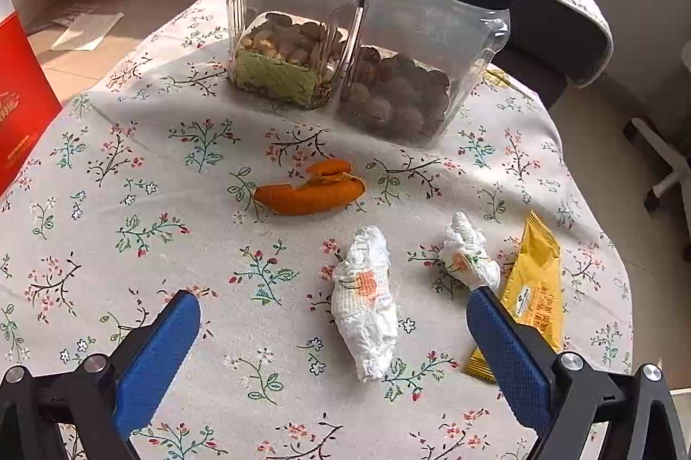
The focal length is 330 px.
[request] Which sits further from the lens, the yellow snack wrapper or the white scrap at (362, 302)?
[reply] the yellow snack wrapper
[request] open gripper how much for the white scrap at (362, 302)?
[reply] 36 millimeters
